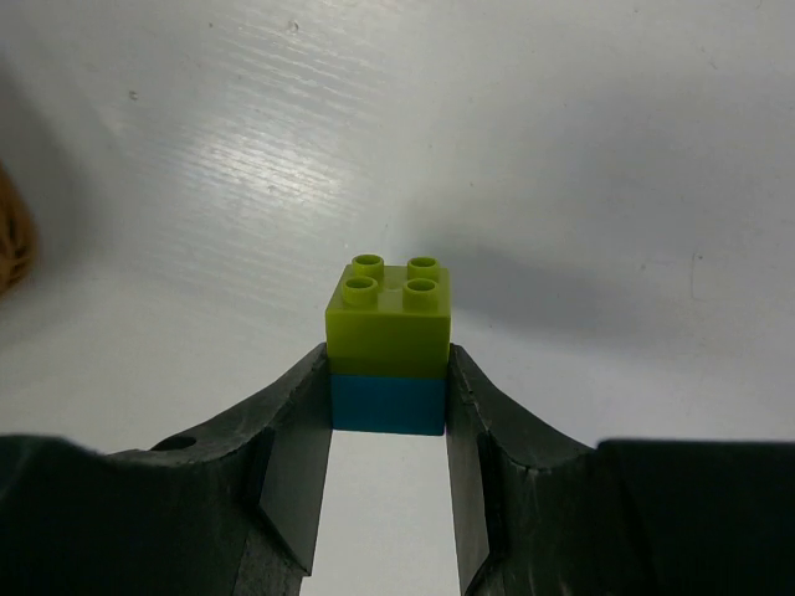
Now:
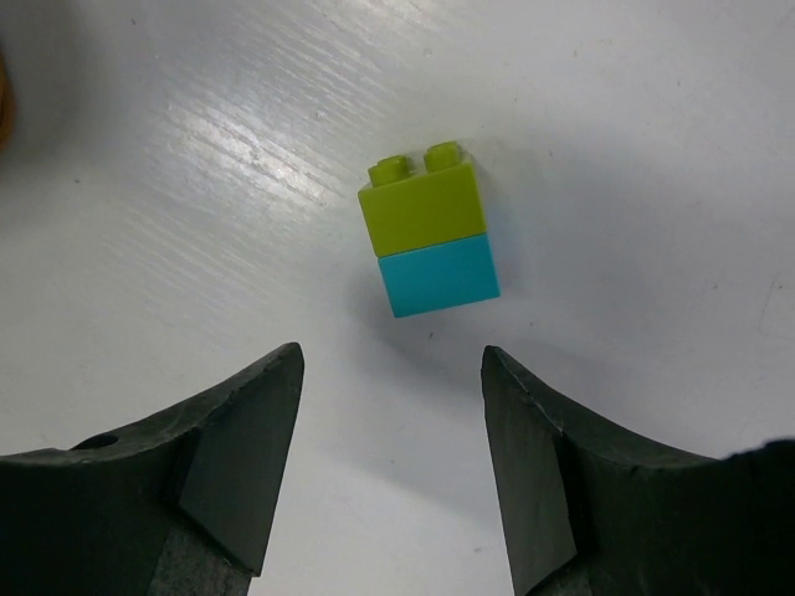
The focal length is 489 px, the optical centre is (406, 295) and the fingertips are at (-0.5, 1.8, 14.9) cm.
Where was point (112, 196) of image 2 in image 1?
[125, 285]
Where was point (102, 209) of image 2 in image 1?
[119, 297]
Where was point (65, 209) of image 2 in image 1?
[90, 302]
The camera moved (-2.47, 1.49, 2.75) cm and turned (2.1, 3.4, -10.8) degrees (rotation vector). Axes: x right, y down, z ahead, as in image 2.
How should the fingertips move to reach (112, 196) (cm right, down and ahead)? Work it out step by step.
In image 1: (125, 285)
Lens distortion: small
Corrected for the turn = (125, 285) rotated by (-2.1, -3.4, 10.8) degrees = (91, 246)
Shift in y = 246 - 196 = 50 px
Pixels from centre = 246 - 295 = -49 px
Depth = (focal length × move down - pixels from centre × move ahead) / shift = (489 × 1.49 - (-49) × 2.75) / 50 = (728.61 - (-134.75)) / 50 = 863.36 / 50 = 17.3 cm
Right of the camera ≈ -10.6 cm
Down from the camera ≈ -3.5 cm
Offset = (right, down, depth) - fingertips = (-10.6, -3.5, 17.3) - (-0.5, 1.8, 14.9) = (-10.1, -5.3, 2.4) cm
Between the fingers? no
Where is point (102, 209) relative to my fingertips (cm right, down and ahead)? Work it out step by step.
In image 1: (119, 297)
Lens distortion: small
Corrected for the turn = (119, 297) rotated by (-2.1, -3.4, 10.8) degrees = (82, 257)
Shift in y = 257 - 209 = 48 px
Pixels from centre = 257 - 295 = -38 px
Depth = (focal length × move down - pixels from centre × move ahead) / shift = (489 × 1.49 - (-38) × 2.75) / 48 = (728.61 - (-104.5)) / 48 = 833.11 / 48 = 17.4 cm
Right of the camera ≈ -11.0 cm
Down from the camera ≈ -3.1 cm
Offset = (right, down, depth) - fingertips = (-11.0, -3.1, 17.4) - (-0.5, 1.8, 14.9) = (-10.5, -4.9, 2.5) cm
Between the fingers? no
